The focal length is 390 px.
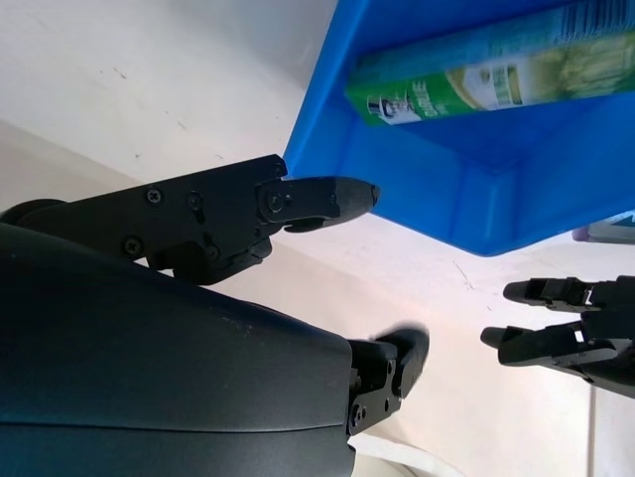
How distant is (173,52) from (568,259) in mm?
390

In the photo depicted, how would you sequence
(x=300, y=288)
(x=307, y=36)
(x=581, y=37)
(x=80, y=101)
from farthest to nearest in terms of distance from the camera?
(x=300, y=288)
(x=80, y=101)
(x=307, y=36)
(x=581, y=37)

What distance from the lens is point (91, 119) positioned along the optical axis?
0.403 meters

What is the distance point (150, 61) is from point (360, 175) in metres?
0.185

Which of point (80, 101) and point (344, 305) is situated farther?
point (344, 305)

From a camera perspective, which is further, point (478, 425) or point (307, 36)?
point (478, 425)

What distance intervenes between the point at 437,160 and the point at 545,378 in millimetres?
880

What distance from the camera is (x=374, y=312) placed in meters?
0.864

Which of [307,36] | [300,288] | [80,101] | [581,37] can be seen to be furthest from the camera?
[300,288]

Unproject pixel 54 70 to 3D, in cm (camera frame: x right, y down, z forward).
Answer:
(-24.0, -15.0, 34.1)

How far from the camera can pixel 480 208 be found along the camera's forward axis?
0.918 ft

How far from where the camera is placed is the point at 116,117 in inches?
15.11

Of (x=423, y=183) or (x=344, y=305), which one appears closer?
(x=423, y=183)

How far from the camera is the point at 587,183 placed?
8.20 inches

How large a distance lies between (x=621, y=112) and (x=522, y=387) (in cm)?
86.9

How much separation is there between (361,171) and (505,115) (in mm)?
97

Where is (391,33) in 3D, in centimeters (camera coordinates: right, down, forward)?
(3.6, -11.4, 21.4)

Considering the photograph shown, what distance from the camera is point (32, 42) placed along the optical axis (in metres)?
0.314

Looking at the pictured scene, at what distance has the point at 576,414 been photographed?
924 mm

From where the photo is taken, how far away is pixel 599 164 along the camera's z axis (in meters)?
0.205

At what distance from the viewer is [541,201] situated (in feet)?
0.786

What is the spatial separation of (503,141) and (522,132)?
0.55 inches

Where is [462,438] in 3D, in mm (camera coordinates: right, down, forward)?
(291, 422, 821)
